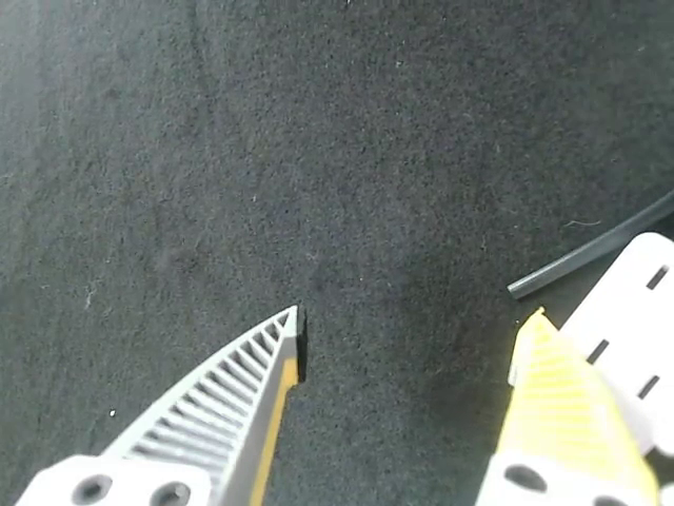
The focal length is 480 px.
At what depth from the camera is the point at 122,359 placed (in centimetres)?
19.8

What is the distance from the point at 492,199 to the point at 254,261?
0.09 metres

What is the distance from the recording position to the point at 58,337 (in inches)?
8.52

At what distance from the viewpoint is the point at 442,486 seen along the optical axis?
0.14 metres

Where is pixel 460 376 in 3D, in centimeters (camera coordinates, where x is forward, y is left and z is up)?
(14.4, -4.0, -3.9)

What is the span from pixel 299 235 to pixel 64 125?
0.15 metres

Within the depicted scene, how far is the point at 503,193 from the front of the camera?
14.9 cm

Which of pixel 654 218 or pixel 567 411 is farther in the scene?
pixel 654 218

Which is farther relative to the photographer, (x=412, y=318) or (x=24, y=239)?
(x=24, y=239)

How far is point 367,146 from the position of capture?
172 mm

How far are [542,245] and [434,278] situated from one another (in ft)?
0.11

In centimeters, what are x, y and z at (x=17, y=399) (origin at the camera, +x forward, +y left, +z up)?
(22.0, 14.2, -6.9)

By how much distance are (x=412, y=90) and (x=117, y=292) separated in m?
0.15

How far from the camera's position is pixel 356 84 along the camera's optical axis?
0.18 m

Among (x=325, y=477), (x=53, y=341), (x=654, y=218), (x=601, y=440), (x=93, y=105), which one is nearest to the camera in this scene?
(x=601, y=440)

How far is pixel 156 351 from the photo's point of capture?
0.629ft

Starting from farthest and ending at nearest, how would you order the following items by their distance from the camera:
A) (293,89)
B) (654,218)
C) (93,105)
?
(93,105) → (293,89) → (654,218)

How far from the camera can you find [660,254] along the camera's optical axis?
114 mm

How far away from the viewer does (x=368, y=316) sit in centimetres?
15.9

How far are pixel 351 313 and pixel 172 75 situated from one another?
0.458ft

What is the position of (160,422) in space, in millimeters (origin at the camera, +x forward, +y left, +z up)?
(87, 30, -32)

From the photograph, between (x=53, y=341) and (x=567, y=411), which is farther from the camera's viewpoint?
(x=53, y=341)

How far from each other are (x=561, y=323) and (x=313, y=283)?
7.9 centimetres
